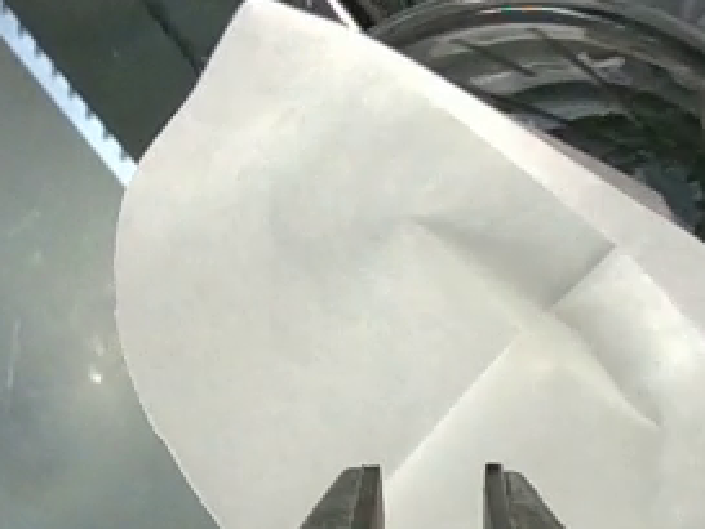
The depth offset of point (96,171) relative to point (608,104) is 12 inches.
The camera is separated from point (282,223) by 6 inches.
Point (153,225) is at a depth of 7 inches.
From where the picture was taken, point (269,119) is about 6 inches away.
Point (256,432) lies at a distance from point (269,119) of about 2 inches.
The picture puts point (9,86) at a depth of 19 inches.
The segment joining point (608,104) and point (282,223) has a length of 2 inches.
